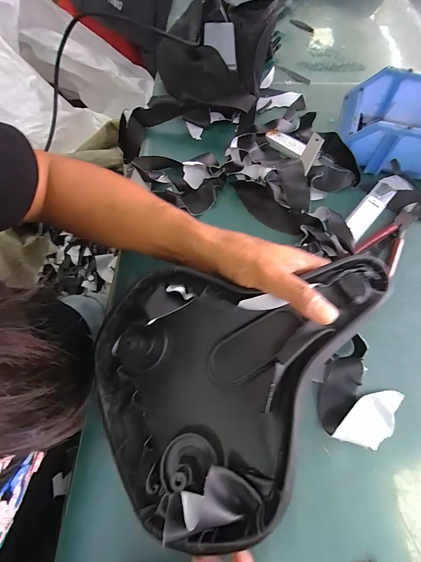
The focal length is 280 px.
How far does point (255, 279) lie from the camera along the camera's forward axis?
8.40 inches

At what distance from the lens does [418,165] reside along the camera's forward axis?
30.9 centimetres

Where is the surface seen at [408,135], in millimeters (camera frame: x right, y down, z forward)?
(226, -165, 274)

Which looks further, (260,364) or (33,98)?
(33,98)

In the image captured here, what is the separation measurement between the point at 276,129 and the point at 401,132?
6.20 inches

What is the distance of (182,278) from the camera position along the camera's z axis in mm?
238

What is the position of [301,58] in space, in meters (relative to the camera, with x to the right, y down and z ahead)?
(0.166, -0.404, 0.438)

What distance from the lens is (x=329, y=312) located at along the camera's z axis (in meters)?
0.196

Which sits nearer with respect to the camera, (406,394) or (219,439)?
(219,439)

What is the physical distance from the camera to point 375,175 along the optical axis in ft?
1.109

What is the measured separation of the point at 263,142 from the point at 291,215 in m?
0.127

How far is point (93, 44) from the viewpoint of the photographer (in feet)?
3.310

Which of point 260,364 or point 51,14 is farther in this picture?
point 51,14

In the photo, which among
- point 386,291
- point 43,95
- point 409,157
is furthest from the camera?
point 43,95

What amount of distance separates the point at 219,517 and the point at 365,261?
0.200m

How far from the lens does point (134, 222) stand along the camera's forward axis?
261 millimetres

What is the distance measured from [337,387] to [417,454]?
86 millimetres

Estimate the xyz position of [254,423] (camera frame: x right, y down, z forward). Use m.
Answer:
(0.034, 0.098, 0.212)

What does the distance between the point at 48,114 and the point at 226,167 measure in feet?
2.739

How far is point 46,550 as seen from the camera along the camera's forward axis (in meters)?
0.358

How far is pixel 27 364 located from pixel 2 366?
13mm

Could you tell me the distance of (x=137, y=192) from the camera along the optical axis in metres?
0.276

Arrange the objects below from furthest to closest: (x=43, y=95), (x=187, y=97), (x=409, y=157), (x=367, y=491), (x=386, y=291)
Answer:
1. (x=43, y=95)
2. (x=187, y=97)
3. (x=409, y=157)
4. (x=367, y=491)
5. (x=386, y=291)
